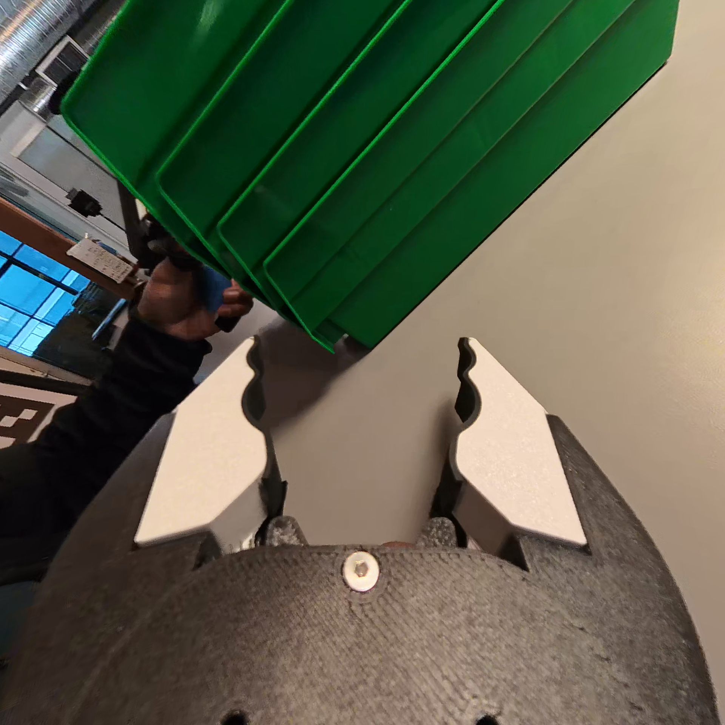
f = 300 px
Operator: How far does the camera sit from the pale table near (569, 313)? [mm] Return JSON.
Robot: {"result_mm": 152}
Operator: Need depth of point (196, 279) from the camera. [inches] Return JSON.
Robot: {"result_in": 12.5}
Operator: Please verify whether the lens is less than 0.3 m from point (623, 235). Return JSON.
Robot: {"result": true}
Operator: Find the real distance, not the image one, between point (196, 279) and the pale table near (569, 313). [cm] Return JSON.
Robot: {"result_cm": 32.7}
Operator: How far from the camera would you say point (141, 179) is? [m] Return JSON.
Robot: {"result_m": 0.117}
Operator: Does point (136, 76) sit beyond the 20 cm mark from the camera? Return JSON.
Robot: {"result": false}
